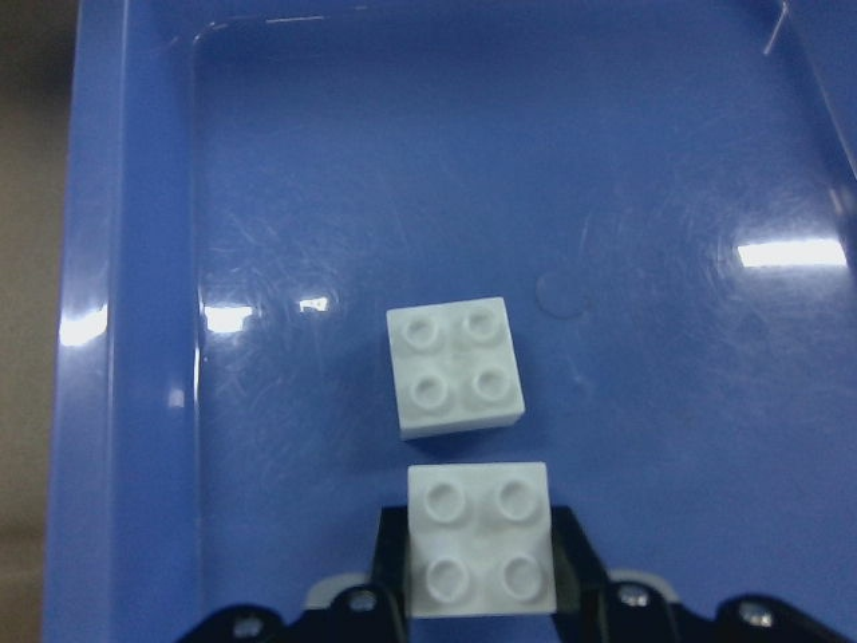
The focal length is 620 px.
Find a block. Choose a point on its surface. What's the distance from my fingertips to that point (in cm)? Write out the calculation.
Where the fingertips would meet: pixel (477, 545), depth ≈ 16.0 cm
Block: pixel (477, 516), depth ≈ 14.2 cm
Ahead = object depth − fingertip depth = 14.2 − 16.0 = -1.8 cm
Right of the fingertips ≈ -0.1 cm
Down from the fingertips ≈ -1.3 cm
Total distance = √(ahead² + right² + down²) = √((-1.8)² + (-0.1)² + (-1.3)²) = 2.2 cm
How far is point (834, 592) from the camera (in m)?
0.17
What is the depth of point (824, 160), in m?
0.21
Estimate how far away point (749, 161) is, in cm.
21.0
